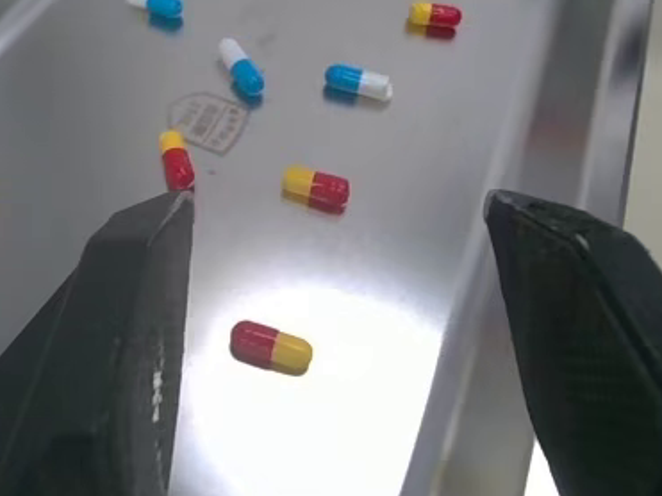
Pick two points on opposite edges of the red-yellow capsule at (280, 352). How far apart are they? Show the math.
Real size ≈ 1.9 cm
Endpoints: (231, 336), (309, 362)
Size in pixels = √((309 − 231)² + (362 − 336)²) = 82 px
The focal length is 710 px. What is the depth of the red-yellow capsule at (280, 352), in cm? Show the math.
Distance from the camera = focal length × real size / size in pixels = 710 × 1.9 / 82 = 16.5 cm
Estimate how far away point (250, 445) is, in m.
0.153
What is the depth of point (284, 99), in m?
0.215
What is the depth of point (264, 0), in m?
0.241
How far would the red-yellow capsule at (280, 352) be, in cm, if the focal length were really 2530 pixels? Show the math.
Distance from the camera = focal length × real size / size in pixels = 2530 × 1.9 / 82 = 58.6 cm
